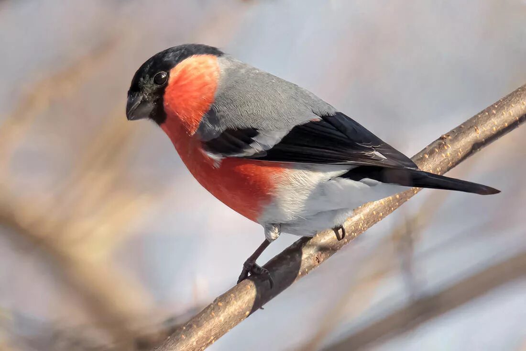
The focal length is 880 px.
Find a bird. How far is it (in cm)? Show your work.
Position in the image: (271, 144)
Endpoints: (131, 80), (497, 191)
Span in the image = sqrt((497 - 131)^2 + (191 - 80)^2) = 382 px
Physical span: about 14.6 cm
Distance = focal length * physical span / span in the image = 880 * 14.6 / 382 = 33.6 cm
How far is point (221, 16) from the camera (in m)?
0.432
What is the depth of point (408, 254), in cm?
41.9
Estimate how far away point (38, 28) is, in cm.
42.1
